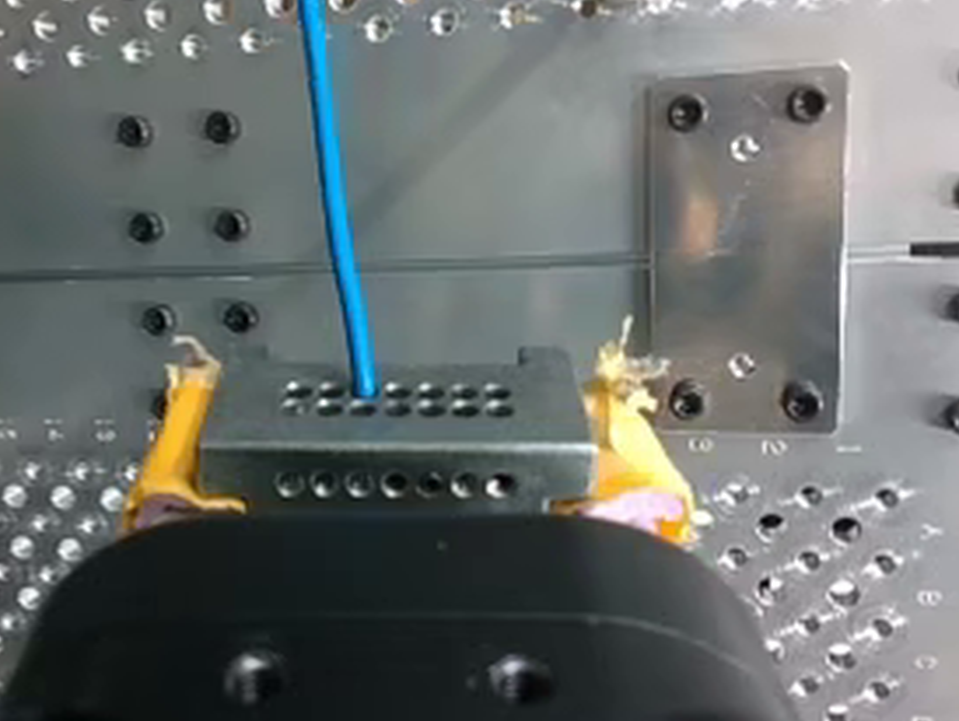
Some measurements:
Q: The small screwed plate at x=747, y=243 — depth?
a: 0.292 metres
b: 0.553 metres
A: a
Q: I'd like the real length of the small screwed plate at x=747, y=243, please.
a: 0.150 metres
b: 0.098 metres
A: b
Q: How much is the width of the small screwed plate at x=747, y=243?
a: 0.098 metres
b: 0.051 metres
A: b
